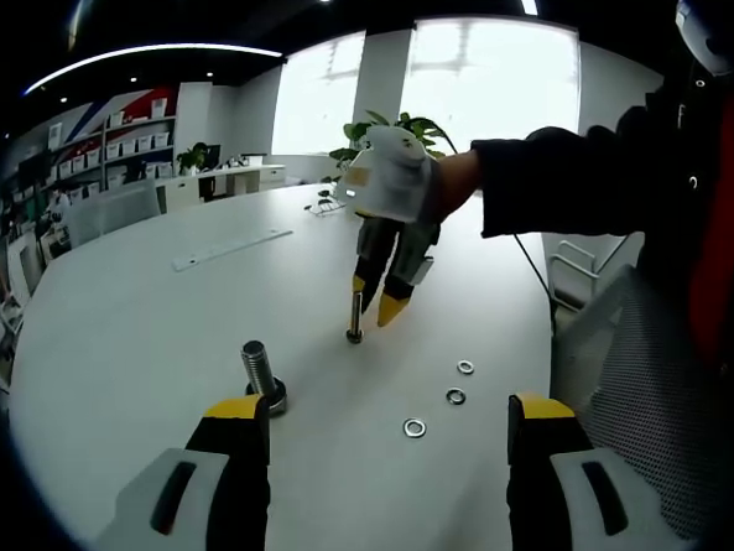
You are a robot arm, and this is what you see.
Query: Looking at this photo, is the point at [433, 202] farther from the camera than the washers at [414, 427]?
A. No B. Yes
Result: B.
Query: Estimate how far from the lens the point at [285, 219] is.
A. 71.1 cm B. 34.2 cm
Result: A.
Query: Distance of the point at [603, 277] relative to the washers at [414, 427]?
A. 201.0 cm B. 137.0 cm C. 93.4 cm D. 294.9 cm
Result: B.
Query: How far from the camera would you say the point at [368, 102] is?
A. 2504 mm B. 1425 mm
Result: A.
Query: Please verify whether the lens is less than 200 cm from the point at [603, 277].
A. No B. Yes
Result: B.
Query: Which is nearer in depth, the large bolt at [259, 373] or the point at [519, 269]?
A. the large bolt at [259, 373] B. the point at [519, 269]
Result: A.
